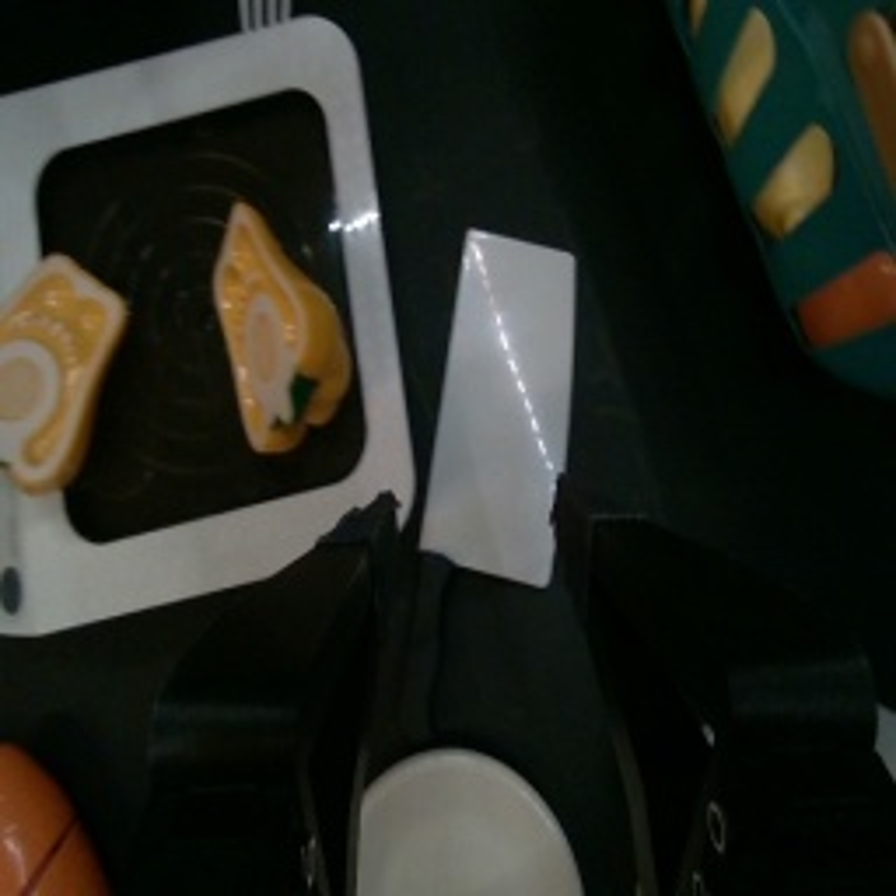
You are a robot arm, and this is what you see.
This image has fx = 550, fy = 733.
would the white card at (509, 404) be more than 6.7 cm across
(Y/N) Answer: N.
